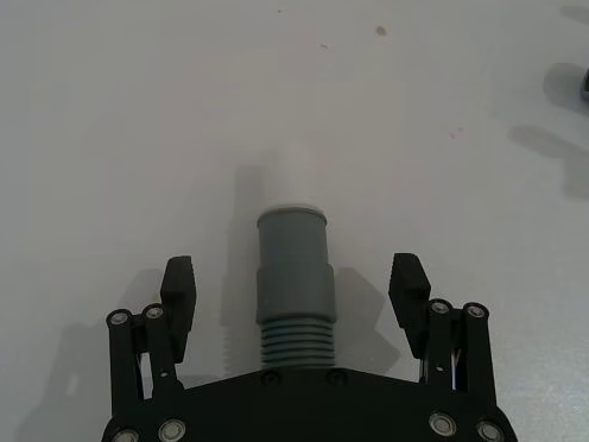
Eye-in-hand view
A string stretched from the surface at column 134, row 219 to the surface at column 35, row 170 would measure 0.040 metres.
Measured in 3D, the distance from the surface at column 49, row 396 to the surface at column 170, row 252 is 0.058 metres.
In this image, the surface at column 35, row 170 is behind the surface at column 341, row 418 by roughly 0.060 metres.
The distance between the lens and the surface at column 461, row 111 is 0.213 metres.
